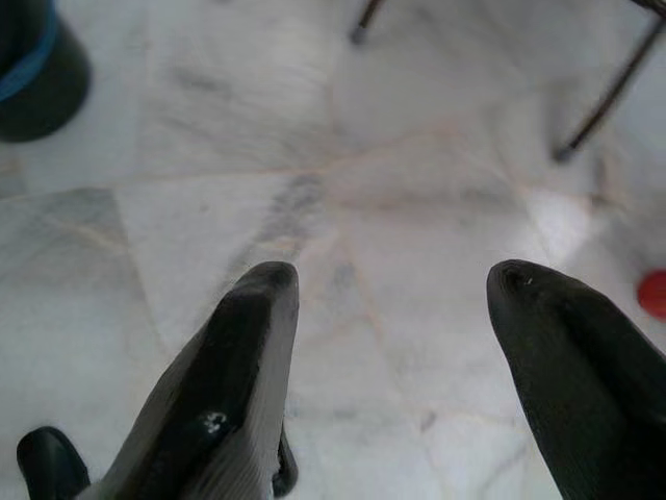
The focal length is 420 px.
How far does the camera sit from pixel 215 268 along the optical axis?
0.669 meters

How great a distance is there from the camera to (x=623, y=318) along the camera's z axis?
0.066m

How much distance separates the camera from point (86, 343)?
64.7 cm

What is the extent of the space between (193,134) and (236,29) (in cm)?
25.9

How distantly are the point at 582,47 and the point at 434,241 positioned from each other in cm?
54.9

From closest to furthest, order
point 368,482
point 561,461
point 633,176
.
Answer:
point 561,461, point 368,482, point 633,176

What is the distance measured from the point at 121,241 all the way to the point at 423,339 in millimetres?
508

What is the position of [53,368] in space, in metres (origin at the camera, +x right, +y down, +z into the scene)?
(-0.422, 0.187, 0.641)

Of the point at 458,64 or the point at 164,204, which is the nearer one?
the point at 164,204

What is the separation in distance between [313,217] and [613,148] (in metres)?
0.627

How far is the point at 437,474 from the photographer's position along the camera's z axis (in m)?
0.649

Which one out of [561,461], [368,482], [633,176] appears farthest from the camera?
[633,176]

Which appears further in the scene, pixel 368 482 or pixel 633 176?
pixel 633 176

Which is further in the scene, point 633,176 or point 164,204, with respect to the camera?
point 633,176

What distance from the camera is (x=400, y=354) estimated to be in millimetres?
668

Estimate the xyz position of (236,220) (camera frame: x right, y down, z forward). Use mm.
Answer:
(-151, -41, 681)

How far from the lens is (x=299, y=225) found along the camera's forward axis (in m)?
0.685

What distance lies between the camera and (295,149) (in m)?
0.720

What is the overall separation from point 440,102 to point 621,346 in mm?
830

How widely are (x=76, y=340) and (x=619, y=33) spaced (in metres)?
1.164

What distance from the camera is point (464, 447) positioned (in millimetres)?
659

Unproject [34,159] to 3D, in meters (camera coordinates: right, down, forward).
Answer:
(-0.506, -0.148, 0.719)

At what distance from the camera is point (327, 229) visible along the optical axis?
2.251 ft
